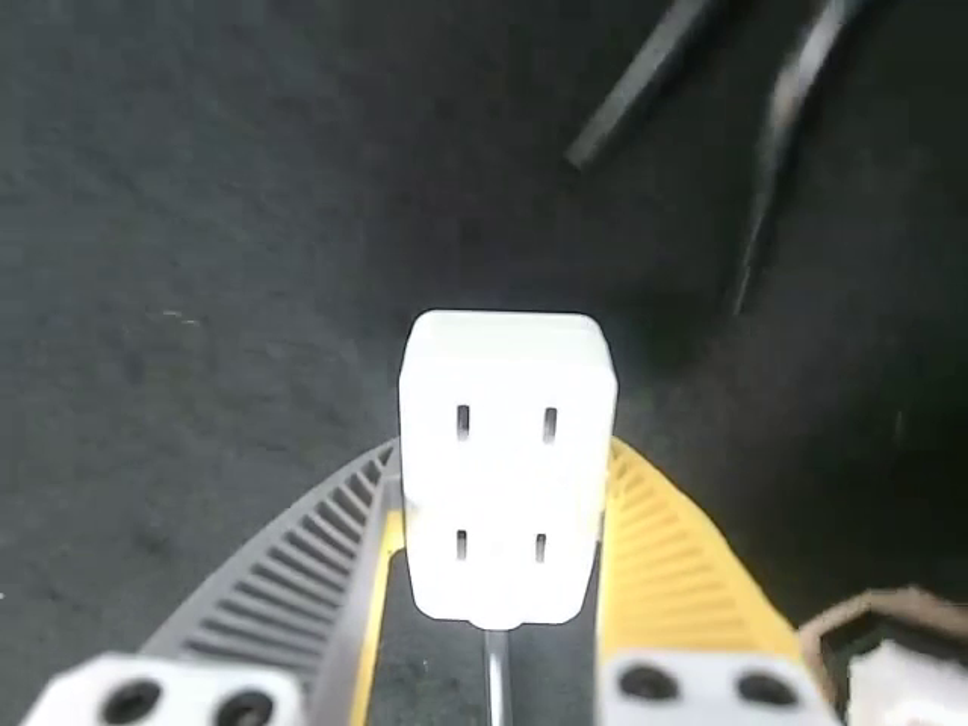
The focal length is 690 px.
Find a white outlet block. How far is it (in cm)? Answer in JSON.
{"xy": [505, 392], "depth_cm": 10.6}
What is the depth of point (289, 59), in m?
0.122
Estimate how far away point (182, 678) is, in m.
0.073
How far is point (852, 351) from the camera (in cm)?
13.4
